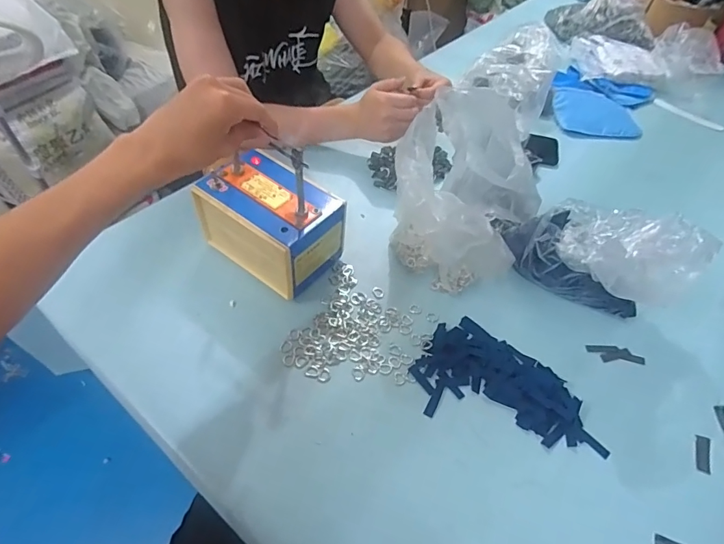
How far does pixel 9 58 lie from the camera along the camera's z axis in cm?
92.4

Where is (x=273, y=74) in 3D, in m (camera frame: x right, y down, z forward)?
(-0.204, -0.453, 1.062)

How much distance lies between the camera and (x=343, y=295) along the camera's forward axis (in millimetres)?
661

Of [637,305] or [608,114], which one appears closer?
[637,305]

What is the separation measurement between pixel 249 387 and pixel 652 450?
529 mm

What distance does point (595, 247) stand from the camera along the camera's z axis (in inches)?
21.85

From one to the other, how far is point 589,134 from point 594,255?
562mm

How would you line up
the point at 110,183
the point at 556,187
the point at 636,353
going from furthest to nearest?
the point at 556,187
the point at 636,353
the point at 110,183

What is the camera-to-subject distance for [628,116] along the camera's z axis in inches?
41.84

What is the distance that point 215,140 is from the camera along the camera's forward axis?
1.491 ft

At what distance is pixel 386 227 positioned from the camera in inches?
30.00

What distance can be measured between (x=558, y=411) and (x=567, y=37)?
112.8 centimetres

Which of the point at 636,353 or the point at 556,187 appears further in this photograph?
the point at 556,187

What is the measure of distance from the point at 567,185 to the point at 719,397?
0.459 m

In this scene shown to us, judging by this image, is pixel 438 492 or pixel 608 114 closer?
pixel 438 492

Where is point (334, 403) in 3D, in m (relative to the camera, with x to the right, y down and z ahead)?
(-0.035, 0.171, 0.550)

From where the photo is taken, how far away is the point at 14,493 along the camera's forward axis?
1.144 meters

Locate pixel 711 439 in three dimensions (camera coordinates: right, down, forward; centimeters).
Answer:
(45.7, 22.0, 54.5)

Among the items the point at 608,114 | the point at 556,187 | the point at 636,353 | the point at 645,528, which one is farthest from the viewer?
the point at 608,114

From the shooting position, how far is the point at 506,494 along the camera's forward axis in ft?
1.638

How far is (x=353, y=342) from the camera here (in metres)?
0.612

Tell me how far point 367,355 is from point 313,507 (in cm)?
20.2

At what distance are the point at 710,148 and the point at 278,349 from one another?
42.58 inches
